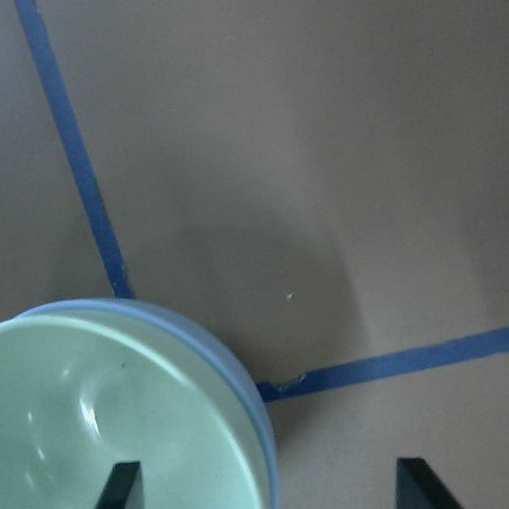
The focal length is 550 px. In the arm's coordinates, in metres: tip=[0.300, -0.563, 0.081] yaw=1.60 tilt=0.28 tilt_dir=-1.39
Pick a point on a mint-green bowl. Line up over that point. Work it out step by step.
Mint-green bowl: at (67, 390)
Spot straight below the gripper: (307, 386)
Error right in the picture: about -0.107 m
Error up in the picture: about -0.003 m
Picture right, in the arm's axes = (cos(yaw), sin(yaw)) = (cos(1.60), sin(1.60)) = (-0.029, 1.000)
Picture up, in the arm's axes = (-sin(yaw), cos(yaw)) = (-1.000, -0.029)
Move = error right * picture right + error up * picture up = -0.107 * (-0.029, 1.000) + (-0.003) * (-1.000, -0.029) = (0.006, -0.107) m
Goal = tip + move = (0.300, -0.563) + (0.006, -0.107) = (0.306, -0.670) m
Distance to move = sqrt(0.006^2 + (-0.107)^2) = 0.107 m
Already lined up (within 0.02 m)? 0.107 >= 0.02, so no
